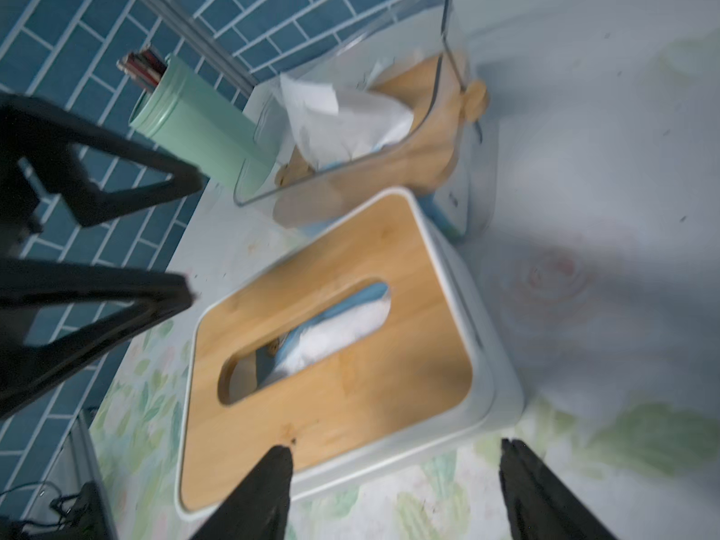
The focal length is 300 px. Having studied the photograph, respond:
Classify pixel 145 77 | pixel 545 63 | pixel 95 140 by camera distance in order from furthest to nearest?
pixel 145 77 > pixel 545 63 > pixel 95 140

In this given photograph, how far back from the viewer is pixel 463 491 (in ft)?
0.572

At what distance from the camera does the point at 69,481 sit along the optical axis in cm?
54.3

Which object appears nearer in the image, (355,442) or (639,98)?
(355,442)

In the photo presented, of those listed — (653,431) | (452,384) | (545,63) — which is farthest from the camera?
(545,63)

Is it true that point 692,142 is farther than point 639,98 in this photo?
No

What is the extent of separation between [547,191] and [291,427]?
0.215 metres

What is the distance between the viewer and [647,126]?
7.15 inches

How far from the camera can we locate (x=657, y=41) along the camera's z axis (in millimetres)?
197

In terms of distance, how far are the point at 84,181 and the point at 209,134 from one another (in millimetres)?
299

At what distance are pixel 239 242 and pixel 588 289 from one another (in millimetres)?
451

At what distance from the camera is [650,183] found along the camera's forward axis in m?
0.169

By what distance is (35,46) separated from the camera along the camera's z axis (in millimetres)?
548

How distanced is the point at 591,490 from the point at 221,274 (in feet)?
1.583

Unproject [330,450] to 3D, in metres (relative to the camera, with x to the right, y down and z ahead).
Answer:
(-0.012, 0.073, 0.132)

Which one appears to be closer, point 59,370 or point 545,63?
point 59,370

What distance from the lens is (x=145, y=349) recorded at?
0.562 meters

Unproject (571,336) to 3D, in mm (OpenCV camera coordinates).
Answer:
(125, 37, 167)

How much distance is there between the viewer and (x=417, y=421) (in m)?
0.115

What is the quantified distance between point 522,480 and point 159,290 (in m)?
0.141

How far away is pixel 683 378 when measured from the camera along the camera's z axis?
13.1 centimetres

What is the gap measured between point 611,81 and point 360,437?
0.906 ft

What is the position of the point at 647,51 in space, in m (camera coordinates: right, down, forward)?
(0.201, -0.142, 0.199)
